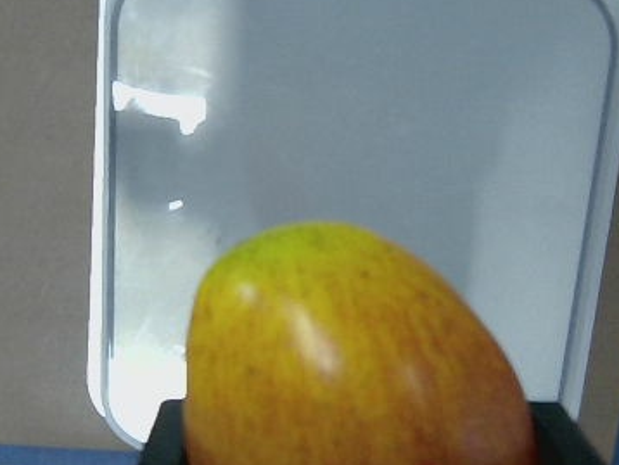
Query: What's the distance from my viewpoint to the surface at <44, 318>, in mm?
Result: Somewhere near 260 millimetres.
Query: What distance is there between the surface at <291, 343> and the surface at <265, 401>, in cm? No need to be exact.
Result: 1 centimetre or so.
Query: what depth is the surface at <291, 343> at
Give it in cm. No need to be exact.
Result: Roughly 13 centimetres from the viewpoint.
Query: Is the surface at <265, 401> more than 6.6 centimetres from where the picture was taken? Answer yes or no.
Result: yes
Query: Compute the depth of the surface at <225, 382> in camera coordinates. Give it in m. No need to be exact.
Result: Maybe 0.13 metres.
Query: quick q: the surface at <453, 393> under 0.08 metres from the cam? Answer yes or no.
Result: no
